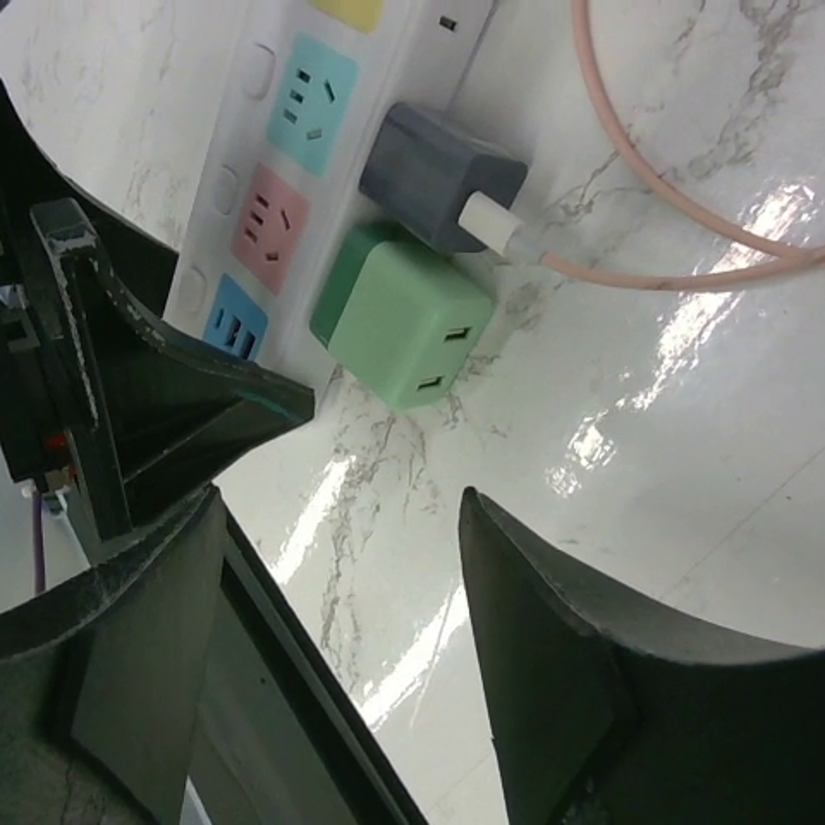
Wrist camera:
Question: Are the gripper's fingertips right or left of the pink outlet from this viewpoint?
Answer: right

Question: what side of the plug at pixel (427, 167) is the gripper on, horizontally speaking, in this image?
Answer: left

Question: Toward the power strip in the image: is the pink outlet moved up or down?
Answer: up

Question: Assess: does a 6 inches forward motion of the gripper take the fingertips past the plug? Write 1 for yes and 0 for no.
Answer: 1

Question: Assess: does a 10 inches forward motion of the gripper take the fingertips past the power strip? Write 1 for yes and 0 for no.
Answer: 1

